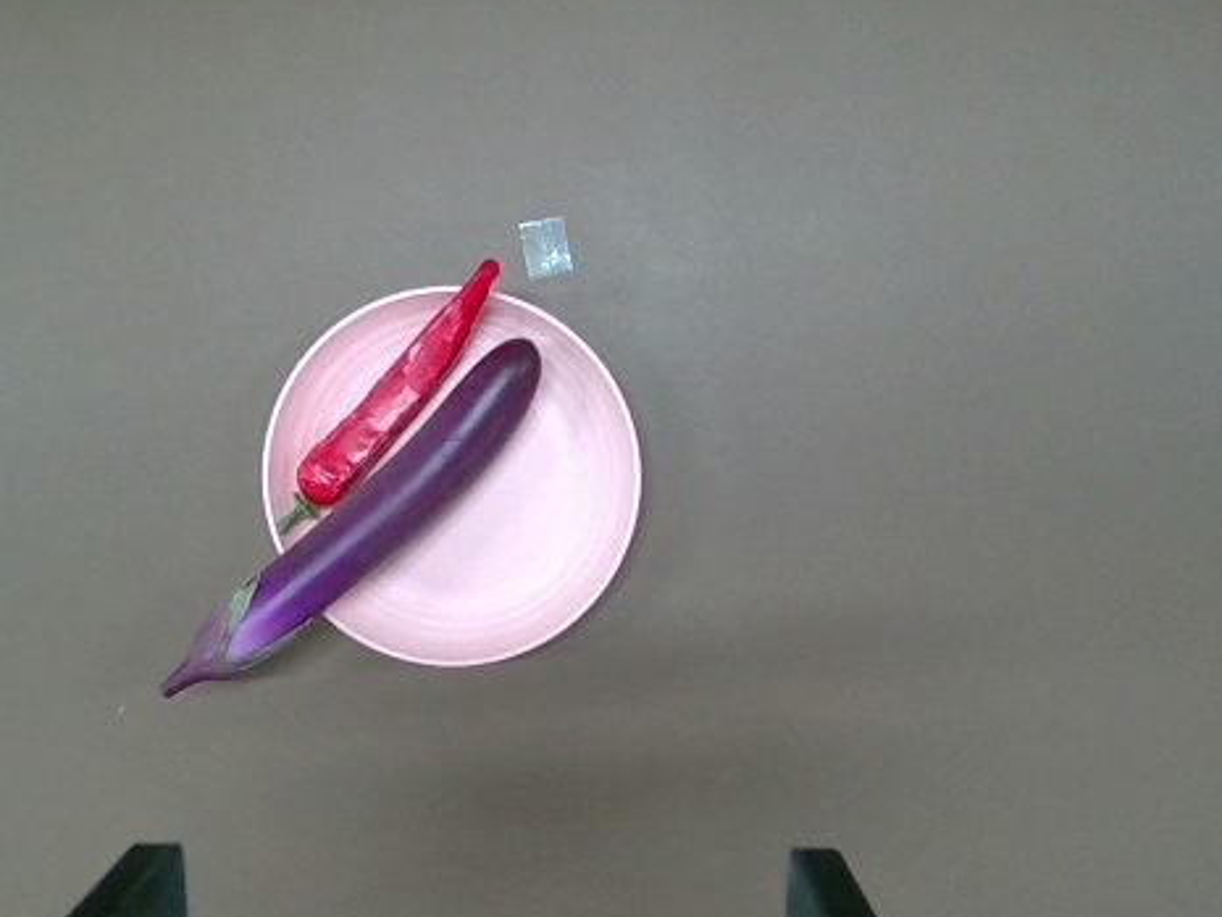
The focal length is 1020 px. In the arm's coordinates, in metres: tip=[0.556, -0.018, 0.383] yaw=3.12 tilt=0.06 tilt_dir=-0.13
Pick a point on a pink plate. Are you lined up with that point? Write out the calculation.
Pink plate: pixel (526, 550)
Spot straight below the gripper: (576, 543)
Offset right in the image ≈ -0.026 m
Offset up in the image ≈ -0.004 m
Image right, in the arm's axes = (cos(yaw), sin(yaw)) = (cos(3.12), sin(3.12)) = (-1.000, 0.022)
Image up, in the arm's axes = (-sin(yaw), cos(yaw)) = (-0.022, -1.000)
Move = offset right · image right + offset up · image up = -0.026 · (-1.000, 0.022) + (-0.004) · (-0.022, -1.000) = (0.026, 0.003) m
Goal = tip + move = (0.556, -0.018) + (0.026, 0.003) = (0.582, -0.015) m
Distance to move = √(0.026² + 0.003²) = 0.026 m
Lined up (within 0.02 m)? 0.026 ≥ 0.02, so no
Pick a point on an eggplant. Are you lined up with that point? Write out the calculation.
Eggplant: pixel (455, 445)
Spot straight below the gripper: (576, 543)
Offset right in the image ≈ -0.056 m
Offset up in the image ≈ 0.055 m
Image right, in the arm's axes = (cos(yaw), sin(yaw)) = (cos(3.12), sin(3.12)) = (-1.000, 0.022)
Image up, in the arm's axes = (-sin(yaw), cos(yaw)) = (-0.022, -1.000)
Move = offset right · image right + offset up · image up = -0.056 · (-1.000, 0.022) + 0.055 · (-0.022, -1.000) = (0.055, -0.056) m
Goal = tip + move = (0.556, -0.018) + (0.055, -0.056) = (0.611, -0.074) m
Distance to move = √(0.055² + (-0.056)²) = 0.078 m
Lined up (within 0.02 m)? 0.078 ≥ 0.02, so no
